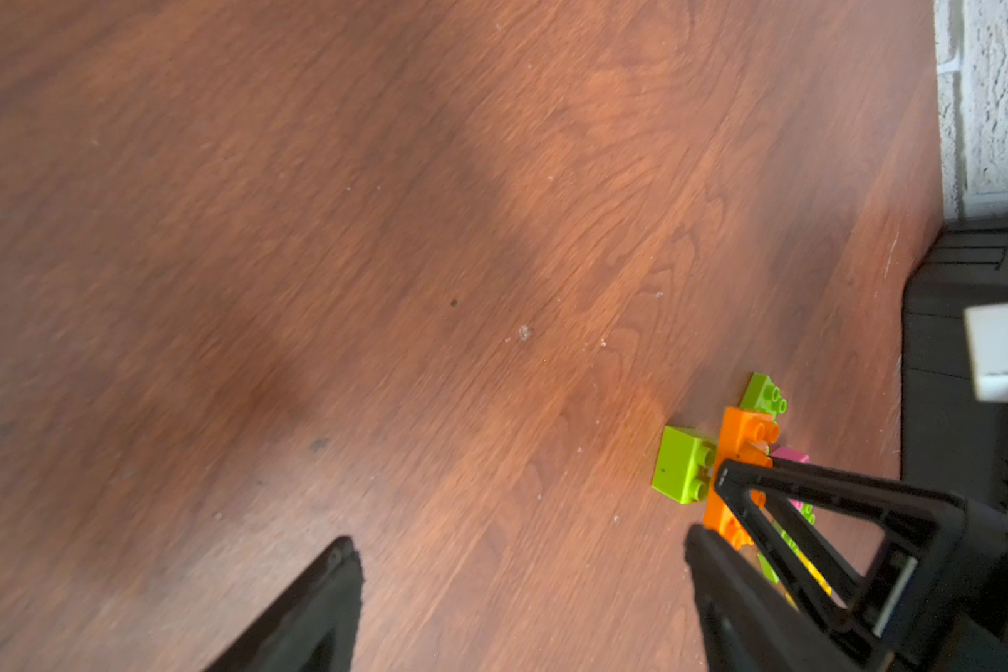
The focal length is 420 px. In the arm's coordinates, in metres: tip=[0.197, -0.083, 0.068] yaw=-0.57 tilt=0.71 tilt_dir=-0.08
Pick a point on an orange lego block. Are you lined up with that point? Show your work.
Orange lego block: pixel (749, 430)
Going straight down, the gripper lands at: (420, 443)
Error right in the image ≈ 0.163 m
Error up in the image ≈ -0.028 m (as if seen from straight overhead; perspective puts the point's pixel above the landing spot)
Image right, in the arm's axes = (cos(yaw), sin(yaw)) = (cos(-0.57), sin(-0.57)) = (0.842, -0.540)
Image up, in the arm's axes = (-sin(yaw), cos(yaw)) = (0.540, 0.842)
Move = error right × image right + error up × image up = 0.163 × (0.842, -0.540) + (-0.028) × (0.540, 0.842) = (0.122, -0.112) m
Target = tip + move = (0.197, -0.083) + (0.122, -0.112) = (0.319, -0.195) m
Length of the move = √(0.122² + (-0.112)²) = 0.166 m
Lined up (within 0.02 m)? 0.166 ≥ 0.02, so no
